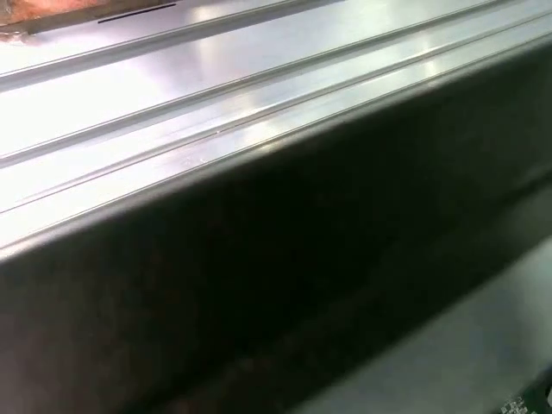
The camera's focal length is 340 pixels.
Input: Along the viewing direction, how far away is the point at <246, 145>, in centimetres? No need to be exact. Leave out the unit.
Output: 20
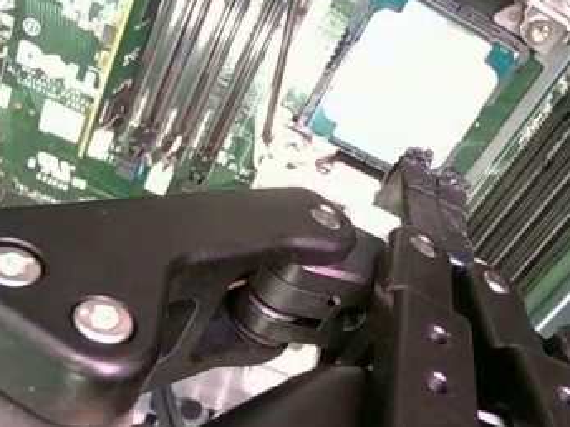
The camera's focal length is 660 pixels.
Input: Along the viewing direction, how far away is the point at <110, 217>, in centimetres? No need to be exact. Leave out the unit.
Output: 9
